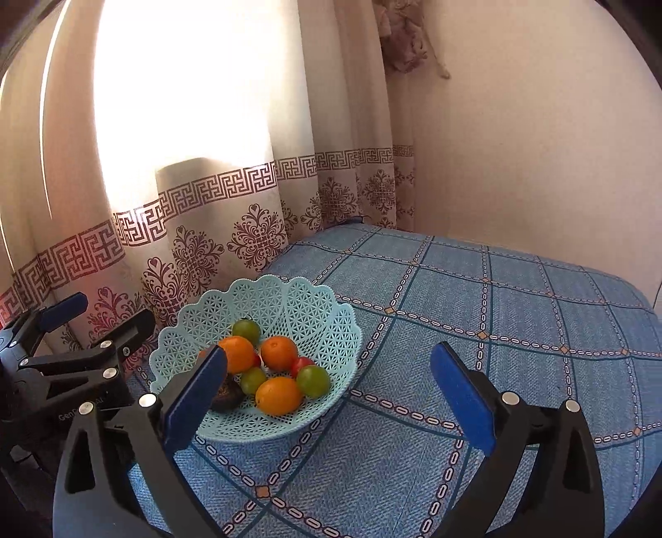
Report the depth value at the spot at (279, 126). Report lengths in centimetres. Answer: ~47.3 cm.
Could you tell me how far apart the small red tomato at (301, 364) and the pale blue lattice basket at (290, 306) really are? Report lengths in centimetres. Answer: ~9.5 cm.
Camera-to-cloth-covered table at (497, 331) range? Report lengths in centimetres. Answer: ~26.6 cm.
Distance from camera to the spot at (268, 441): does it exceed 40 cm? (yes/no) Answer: No.
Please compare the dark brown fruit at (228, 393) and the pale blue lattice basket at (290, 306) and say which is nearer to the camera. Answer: The dark brown fruit.
